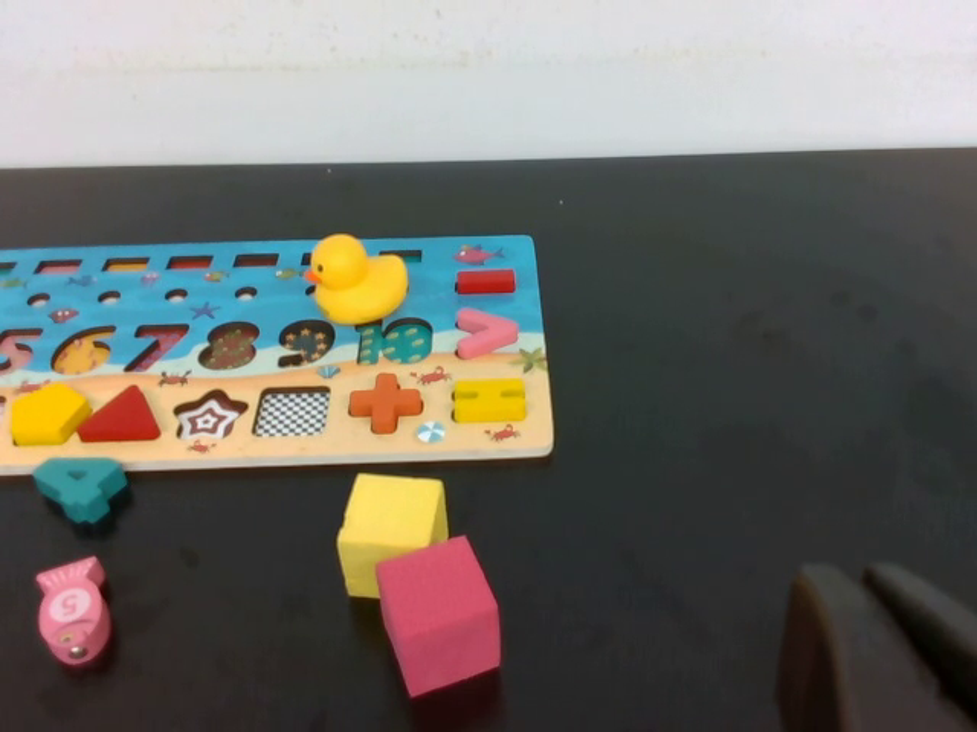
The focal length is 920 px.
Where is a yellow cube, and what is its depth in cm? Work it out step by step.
Pixel: (391, 529)
Edges: (338, 533), (440, 541)
Size in the image = √((440 - 338)² + (541 - 533)²) = 102 px
Actual size ≈ 3.8 cm
Distance = focal length · actual size / size in the image = 920 · 3.8 / 102 = 34.3 cm
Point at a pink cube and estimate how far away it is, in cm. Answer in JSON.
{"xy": [440, 613], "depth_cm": 30.6}
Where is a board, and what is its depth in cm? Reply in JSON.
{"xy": [519, 443], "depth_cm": 41.0}
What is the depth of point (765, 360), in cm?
45.4
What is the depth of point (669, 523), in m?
0.379
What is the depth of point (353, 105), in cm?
60.4
